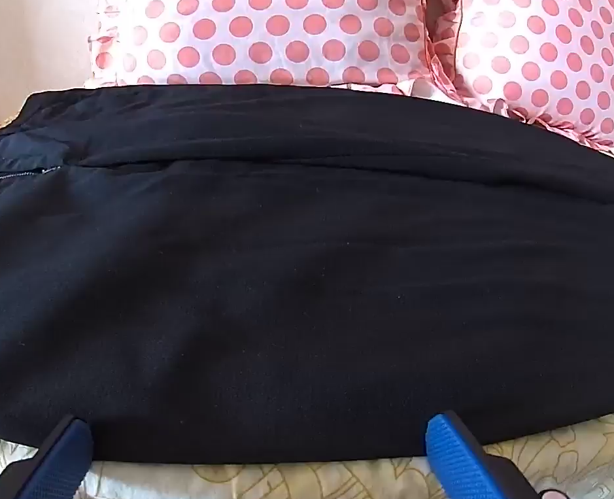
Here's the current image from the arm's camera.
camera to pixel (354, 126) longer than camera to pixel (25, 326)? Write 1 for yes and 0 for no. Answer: 1
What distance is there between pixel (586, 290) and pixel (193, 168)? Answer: 23.4 cm.
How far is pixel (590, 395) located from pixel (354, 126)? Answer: 24.4 cm.
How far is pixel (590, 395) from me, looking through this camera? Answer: 11.8 cm.
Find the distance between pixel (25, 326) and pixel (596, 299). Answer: 25.6 cm.
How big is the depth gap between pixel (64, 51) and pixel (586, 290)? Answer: 36.4 cm.
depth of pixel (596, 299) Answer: 16.6 cm.
